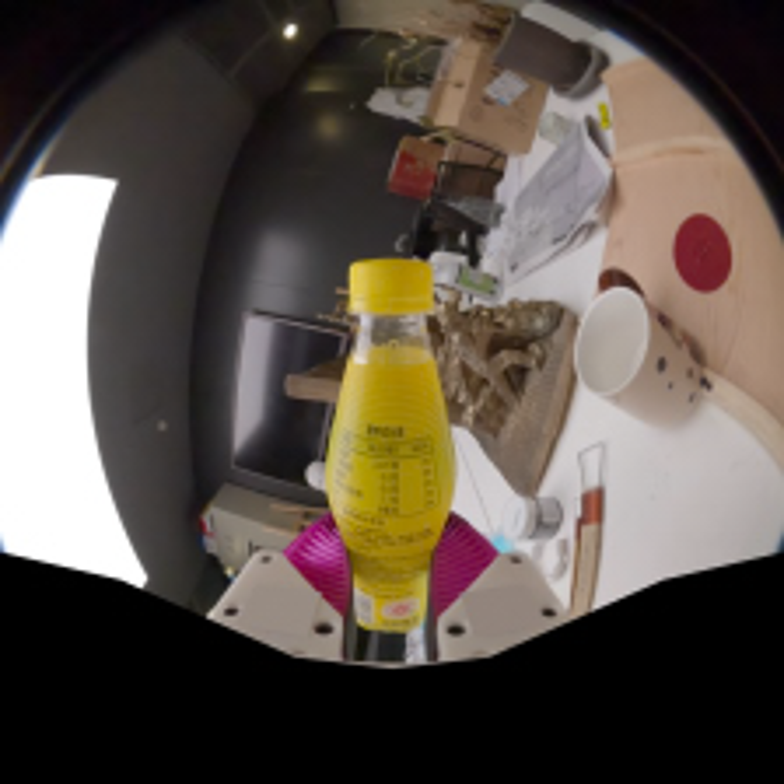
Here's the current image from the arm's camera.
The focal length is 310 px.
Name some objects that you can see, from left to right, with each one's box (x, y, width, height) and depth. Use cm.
1. cardboard box: [203, 483, 101, 91]; 250.9 cm
2. black television: [231, 312, 119, 174]; 261.0 cm
3. brown wooden sculpture: [287, 290, 291, 207]; 44.5 cm
4. cardboard box: [388, 136, 56, 64]; 163.2 cm

